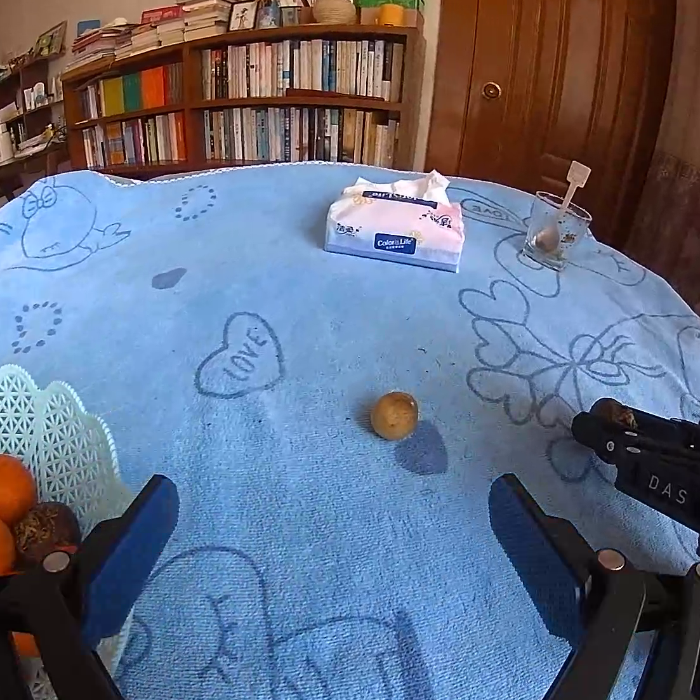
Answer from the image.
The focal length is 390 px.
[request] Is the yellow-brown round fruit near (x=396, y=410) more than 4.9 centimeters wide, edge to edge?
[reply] No.
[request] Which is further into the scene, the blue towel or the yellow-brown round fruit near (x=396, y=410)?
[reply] The yellow-brown round fruit.
